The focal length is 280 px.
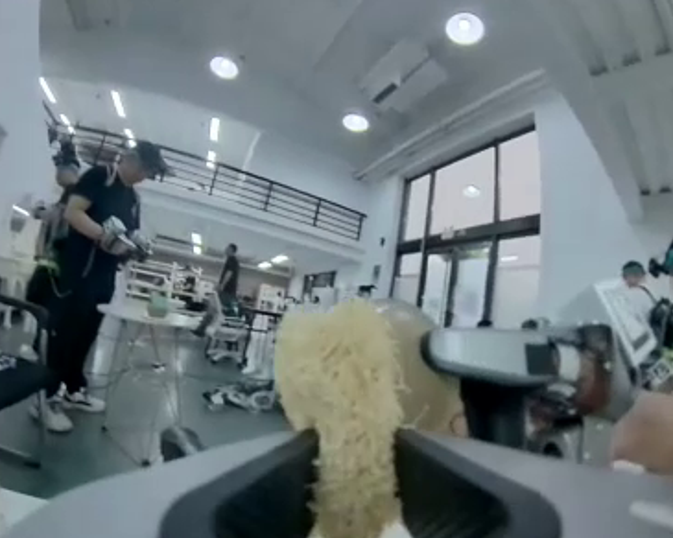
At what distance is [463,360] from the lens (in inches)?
5.73

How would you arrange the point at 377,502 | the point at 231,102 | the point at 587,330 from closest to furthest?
the point at 377,502, the point at 587,330, the point at 231,102

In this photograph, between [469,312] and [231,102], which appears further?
[231,102]

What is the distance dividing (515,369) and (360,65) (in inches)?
259.64

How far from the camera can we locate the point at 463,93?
15.825 ft

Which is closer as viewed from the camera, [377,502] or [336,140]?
[377,502]

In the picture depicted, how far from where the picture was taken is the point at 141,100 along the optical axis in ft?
18.366

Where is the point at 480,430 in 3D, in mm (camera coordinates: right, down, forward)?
(100, 111, 161)

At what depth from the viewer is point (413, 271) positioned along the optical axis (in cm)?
606.3

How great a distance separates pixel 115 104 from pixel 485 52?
8391 millimetres

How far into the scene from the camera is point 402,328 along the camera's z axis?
0.563ft

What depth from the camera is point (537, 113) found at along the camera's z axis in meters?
3.614

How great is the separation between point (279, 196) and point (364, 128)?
8.499 feet

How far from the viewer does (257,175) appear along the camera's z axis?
257.43 inches

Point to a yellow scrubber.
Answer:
(340,397)

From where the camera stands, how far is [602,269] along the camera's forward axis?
99.10 inches

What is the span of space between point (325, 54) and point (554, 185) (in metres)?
4.857

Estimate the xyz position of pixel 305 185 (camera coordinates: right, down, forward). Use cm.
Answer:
(-81.1, -217.8, 710.3)
